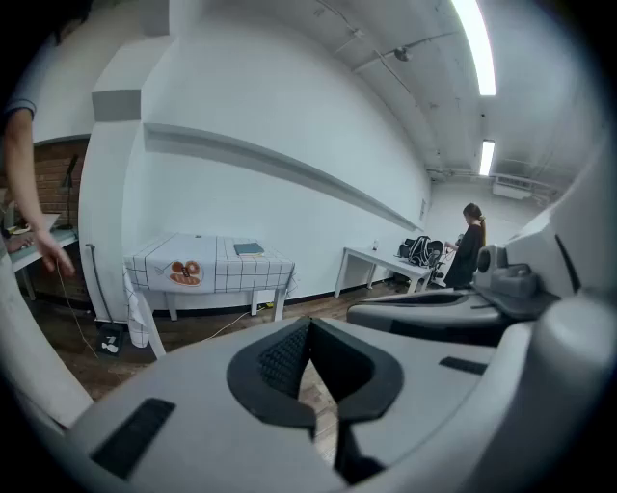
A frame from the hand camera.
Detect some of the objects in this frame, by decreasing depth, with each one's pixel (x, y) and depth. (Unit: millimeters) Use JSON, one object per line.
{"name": "white table", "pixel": [401, 266], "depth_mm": 1433}
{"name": "teal notebook", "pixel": [249, 248], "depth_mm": 814}
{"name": "checkered tablecloth", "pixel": [181, 246], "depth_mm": 629}

